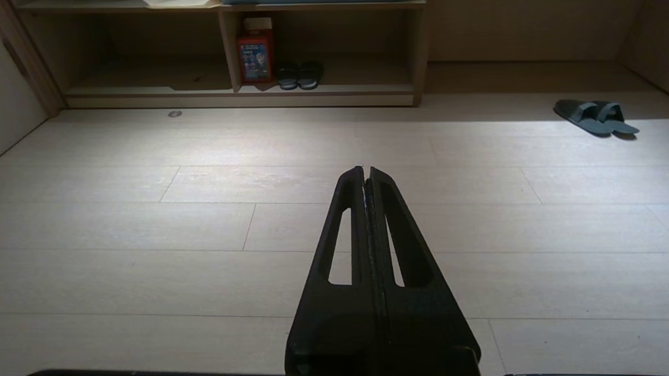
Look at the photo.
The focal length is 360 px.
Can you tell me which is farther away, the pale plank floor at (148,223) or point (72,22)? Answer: Point (72,22).
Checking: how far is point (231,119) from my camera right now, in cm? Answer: 154.1 centimetres.
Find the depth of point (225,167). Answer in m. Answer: 1.272 metres.
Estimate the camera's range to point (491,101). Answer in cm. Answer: 163.7 centimetres.
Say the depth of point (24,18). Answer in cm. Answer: 141.1 centimetres.
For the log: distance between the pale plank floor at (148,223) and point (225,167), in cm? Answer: 32.5 centimetres.
